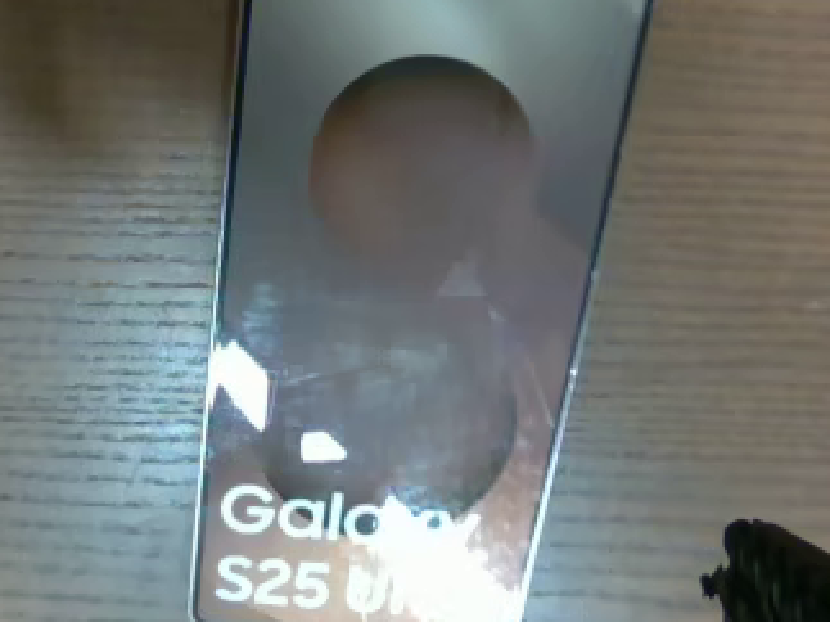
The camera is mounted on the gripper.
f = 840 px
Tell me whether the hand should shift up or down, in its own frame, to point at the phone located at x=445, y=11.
up
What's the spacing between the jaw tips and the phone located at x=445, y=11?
10.4 centimetres
